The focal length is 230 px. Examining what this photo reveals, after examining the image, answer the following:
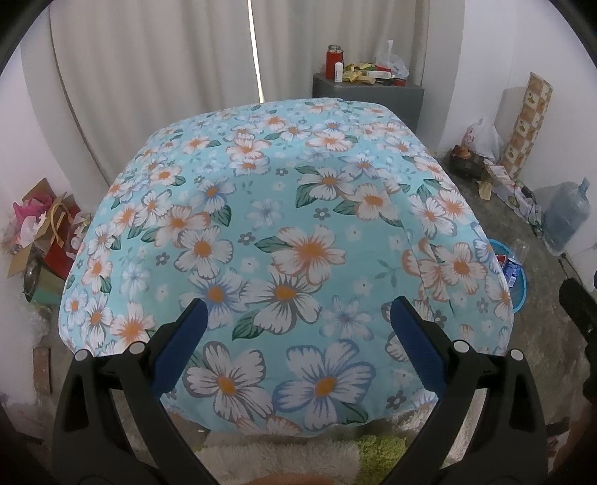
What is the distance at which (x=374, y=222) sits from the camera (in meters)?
0.252

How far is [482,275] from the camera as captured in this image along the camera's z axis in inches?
8.25

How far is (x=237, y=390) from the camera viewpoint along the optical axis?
0.486 ft

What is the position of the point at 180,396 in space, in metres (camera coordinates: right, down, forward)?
(-0.100, 0.132, 0.141)

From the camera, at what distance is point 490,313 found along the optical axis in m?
0.182

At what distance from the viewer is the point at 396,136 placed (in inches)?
15.01

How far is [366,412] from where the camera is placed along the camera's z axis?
0.139 m

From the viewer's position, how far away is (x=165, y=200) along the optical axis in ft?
0.942

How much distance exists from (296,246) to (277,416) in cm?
16.2

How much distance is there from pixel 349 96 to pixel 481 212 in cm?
86.8

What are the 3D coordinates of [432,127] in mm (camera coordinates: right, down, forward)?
(819, -691, 1132)

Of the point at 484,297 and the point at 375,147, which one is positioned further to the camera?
the point at 375,147

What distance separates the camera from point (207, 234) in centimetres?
24.7

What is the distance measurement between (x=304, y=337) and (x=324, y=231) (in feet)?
0.373

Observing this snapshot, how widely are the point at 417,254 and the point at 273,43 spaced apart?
1.136 meters

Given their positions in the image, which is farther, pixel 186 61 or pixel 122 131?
pixel 122 131

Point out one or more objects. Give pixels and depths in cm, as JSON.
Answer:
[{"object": "floral bedspread", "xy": [283, 238], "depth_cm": 24.2}]

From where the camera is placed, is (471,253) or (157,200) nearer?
(471,253)
